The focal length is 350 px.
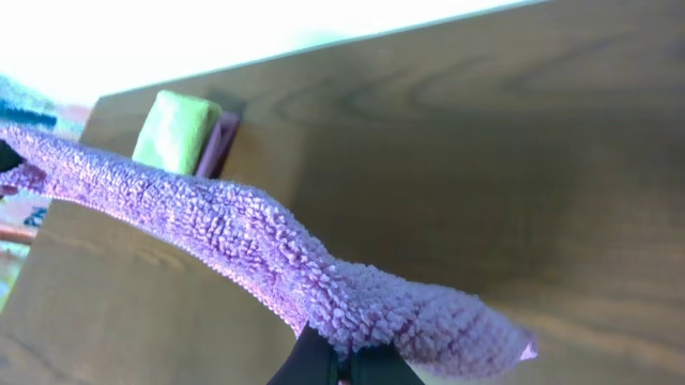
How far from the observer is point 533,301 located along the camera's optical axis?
0.279 meters

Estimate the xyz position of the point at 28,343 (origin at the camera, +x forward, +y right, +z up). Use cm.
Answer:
(61.8, -55.7, -27.4)

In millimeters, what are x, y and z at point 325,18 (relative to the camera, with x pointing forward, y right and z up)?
(480, -19, 239)

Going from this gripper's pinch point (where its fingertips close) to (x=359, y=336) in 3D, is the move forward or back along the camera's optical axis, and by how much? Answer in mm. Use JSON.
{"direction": "back", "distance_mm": 24}

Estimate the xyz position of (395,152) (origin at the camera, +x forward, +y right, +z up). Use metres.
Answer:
(0.388, 0.063, 0.043)

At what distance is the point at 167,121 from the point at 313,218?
0.286 m

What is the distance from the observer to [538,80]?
1.109ft

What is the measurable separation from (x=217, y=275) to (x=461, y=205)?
1.040 feet

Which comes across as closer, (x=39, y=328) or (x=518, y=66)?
(x=518, y=66)

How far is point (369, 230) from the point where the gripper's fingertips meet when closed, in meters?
0.278

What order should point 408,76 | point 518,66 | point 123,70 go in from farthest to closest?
point 123,70 → point 408,76 → point 518,66

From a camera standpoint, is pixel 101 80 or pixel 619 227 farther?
pixel 101 80

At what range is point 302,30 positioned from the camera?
0.507 metres

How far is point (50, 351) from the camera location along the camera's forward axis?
577 mm

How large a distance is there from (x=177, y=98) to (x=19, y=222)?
0.667 meters

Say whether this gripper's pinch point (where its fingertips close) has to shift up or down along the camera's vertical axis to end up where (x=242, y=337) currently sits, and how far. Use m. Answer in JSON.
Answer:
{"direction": "down", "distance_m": 0.136}

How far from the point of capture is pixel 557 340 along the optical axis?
26.3 centimetres

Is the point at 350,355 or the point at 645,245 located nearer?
the point at 350,355

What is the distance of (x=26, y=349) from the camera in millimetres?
614

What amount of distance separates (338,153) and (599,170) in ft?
0.856

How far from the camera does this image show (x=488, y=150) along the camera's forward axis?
0.338 meters

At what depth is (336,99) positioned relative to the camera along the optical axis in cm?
46.0

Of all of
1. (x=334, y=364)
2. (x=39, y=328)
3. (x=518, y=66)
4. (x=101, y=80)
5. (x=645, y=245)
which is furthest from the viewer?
(x=101, y=80)

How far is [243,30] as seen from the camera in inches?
21.04

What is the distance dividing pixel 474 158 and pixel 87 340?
62.6cm

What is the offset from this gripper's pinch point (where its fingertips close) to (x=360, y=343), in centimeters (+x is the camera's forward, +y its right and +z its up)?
(-2.7, 0.4, 0.5)

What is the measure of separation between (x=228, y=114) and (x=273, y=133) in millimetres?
94
